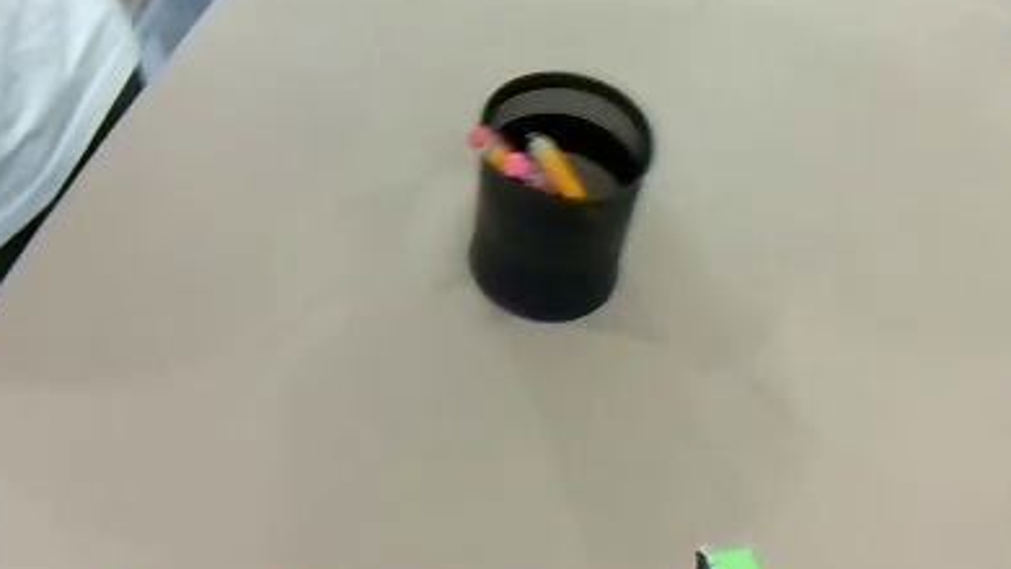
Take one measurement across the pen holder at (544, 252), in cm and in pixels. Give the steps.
True size ≈ 12.3 cm
Edges: (552, 319), (572, 76)
Apparent size = √((572 − 552)² + (319 − 76)²) = 244 px
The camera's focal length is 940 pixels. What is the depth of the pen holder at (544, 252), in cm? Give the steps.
Distance from the camera = focal length × true size / apparent size = 940 × 12.3 / 244 = 47.4 cm
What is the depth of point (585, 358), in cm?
47.6
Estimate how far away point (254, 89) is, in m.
0.58
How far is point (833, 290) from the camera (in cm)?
49.9
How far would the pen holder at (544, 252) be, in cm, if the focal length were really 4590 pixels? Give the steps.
Distance from the camera = focal length × true size / apparent size = 4590 × 12.3 / 244 = 231.4 cm
